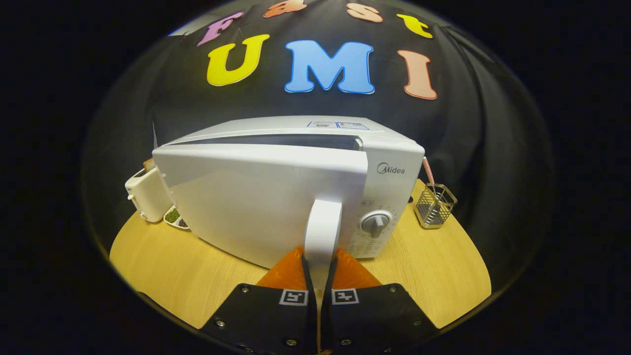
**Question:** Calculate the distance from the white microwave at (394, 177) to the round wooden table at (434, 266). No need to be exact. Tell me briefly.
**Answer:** It's about 0.26m.

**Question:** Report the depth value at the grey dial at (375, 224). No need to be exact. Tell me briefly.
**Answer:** 0.19m.

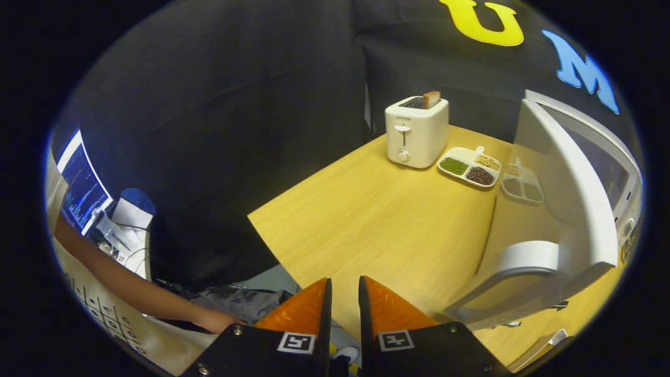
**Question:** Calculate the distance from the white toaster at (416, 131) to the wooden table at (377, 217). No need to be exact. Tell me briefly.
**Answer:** It's about 0.23m.

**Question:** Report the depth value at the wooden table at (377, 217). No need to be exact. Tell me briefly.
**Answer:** 0.38m.

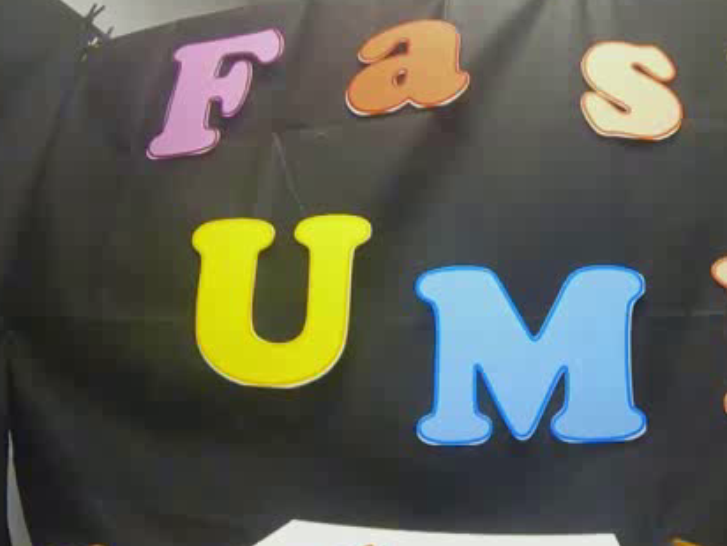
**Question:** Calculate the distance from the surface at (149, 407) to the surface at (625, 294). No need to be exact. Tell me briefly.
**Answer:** It's about 0.81m.

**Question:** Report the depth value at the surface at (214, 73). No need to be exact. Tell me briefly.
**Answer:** 1.13m.

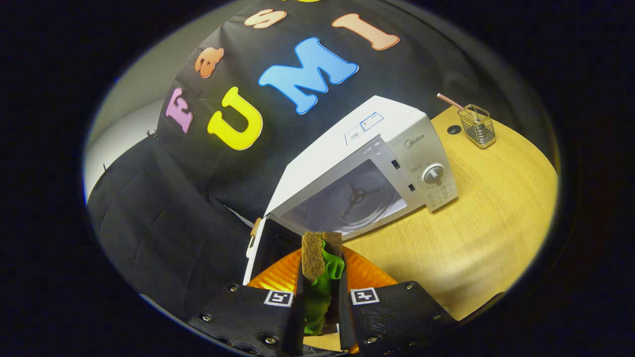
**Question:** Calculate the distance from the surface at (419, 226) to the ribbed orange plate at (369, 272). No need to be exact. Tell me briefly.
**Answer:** It's about 0.29m.

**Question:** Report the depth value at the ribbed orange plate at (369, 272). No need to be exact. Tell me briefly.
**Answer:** 0.09m.

